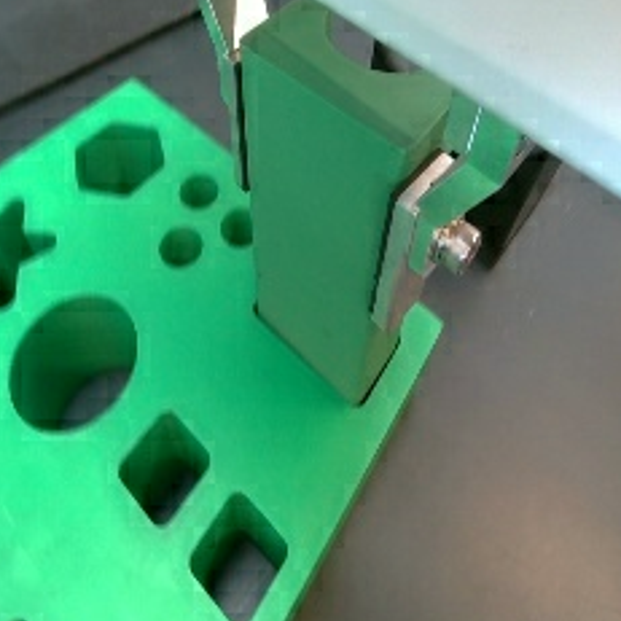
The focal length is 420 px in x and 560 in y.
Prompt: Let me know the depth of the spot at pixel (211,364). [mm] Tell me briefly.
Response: Looks like 182 mm.

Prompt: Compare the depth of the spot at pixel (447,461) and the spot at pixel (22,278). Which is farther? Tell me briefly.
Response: Probably the spot at pixel (447,461).

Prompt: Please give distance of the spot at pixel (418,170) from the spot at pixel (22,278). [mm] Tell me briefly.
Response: Best guess: 185 mm.

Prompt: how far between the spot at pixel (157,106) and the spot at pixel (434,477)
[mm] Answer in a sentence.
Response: I get 232 mm.

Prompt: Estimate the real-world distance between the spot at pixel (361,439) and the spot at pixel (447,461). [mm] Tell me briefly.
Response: Straight line: 76 mm.

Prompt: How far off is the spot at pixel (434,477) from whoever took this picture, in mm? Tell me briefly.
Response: Maybe 220 mm.

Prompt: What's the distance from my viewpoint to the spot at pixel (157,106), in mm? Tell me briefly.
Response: Depth: 262 mm.

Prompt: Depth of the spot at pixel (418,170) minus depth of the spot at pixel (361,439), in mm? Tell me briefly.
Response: Something like -60 mm.

